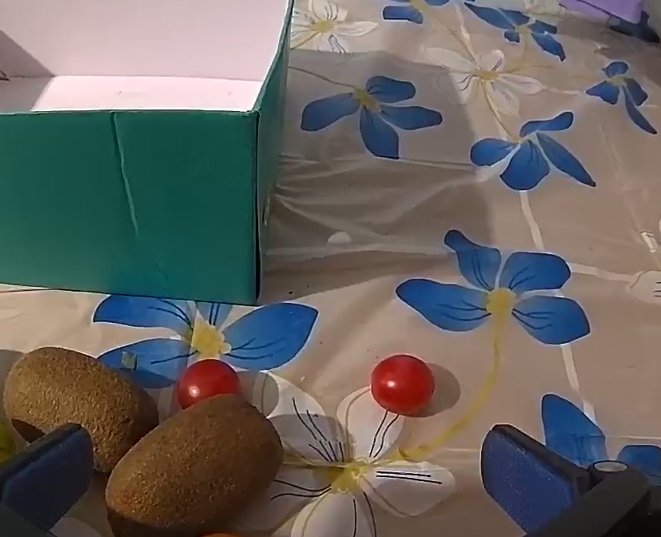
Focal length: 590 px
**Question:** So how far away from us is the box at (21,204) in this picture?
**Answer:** 23.7 centimetres

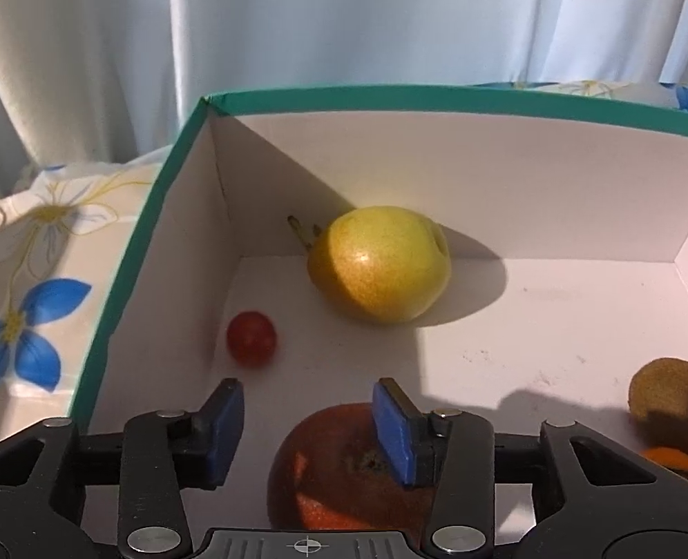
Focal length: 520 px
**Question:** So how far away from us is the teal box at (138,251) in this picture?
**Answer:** 16.0 centimetres

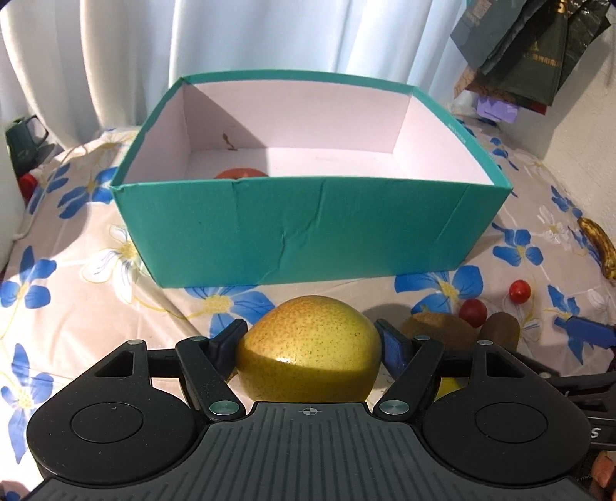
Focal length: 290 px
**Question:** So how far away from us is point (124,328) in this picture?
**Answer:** 19.1 centimetres

